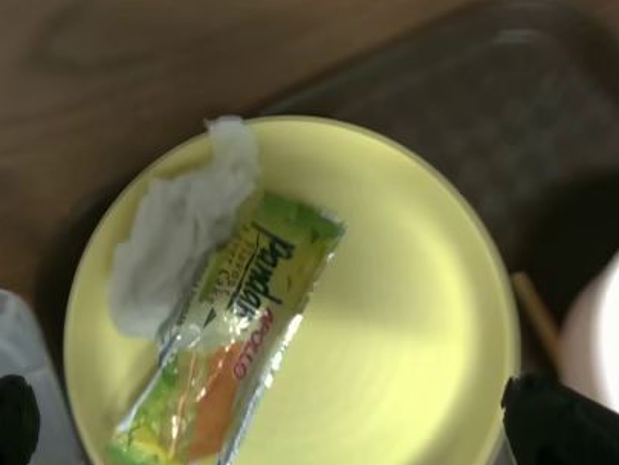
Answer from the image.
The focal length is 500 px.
[request] In the wrist camera, up or down from the end effector centerline, how far is the round yellow plate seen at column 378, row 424?
[reply] Down 3.7 inches
[request] Give the along-axis distance from the fingertip plane to the round yellow plate.
[reply] Around 3.1 inches
[request] Checking alignment with the round yellow plate: does the arm go left or right?
[reply] Right
